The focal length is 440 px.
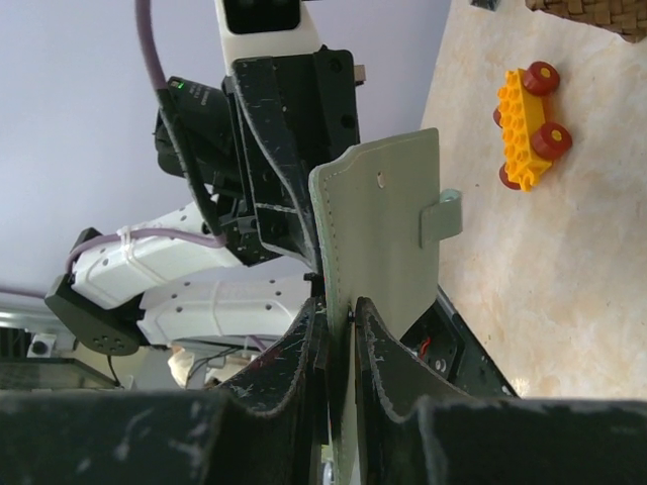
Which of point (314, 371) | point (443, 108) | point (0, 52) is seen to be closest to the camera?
point (314, 371)

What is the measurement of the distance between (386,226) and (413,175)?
0.032m

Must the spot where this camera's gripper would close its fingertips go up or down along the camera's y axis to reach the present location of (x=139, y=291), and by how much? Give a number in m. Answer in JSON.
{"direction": "down", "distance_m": 0.028}

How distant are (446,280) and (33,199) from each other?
68.1 centimetres

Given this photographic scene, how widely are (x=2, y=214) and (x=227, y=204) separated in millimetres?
598

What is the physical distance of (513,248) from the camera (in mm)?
380

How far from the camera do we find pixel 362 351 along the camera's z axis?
9.8cm

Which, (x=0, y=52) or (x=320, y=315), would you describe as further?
(x=0, y=52)

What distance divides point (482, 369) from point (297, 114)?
29.7 cm

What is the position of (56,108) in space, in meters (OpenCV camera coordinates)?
(-0.413, -0.208, 0.704)

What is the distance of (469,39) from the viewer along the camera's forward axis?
0.545 metres

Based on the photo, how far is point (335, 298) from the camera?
131 mm

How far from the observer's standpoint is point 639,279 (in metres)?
0.241

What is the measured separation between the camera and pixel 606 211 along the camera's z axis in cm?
27.5

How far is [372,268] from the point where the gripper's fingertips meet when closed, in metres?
0.019

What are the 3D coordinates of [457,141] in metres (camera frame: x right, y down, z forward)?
(0.170, -0.127, 0.542)

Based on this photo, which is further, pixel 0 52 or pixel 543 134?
pixel 0 52

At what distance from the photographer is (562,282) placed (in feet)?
1.006

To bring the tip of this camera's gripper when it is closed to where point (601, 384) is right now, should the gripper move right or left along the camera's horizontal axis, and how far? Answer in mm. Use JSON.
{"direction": "right", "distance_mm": 166}

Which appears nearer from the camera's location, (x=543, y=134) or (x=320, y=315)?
(x=320, y=315)

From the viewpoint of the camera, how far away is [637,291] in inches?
9.49

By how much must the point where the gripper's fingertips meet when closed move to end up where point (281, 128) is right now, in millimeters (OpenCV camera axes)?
(-27, -78, 72)

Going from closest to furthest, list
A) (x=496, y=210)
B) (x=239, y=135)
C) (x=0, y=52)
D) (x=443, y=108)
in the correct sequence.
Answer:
(x=239, y=135) → (x=496, y=210) → (x=443, y=108) → (x=0, y=52)

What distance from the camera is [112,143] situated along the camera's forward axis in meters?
0.728

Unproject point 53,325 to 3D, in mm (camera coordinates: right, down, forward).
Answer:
(-490, 152, 823)

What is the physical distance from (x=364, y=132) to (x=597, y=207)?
513 millimetres

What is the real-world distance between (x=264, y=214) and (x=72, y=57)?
609mm
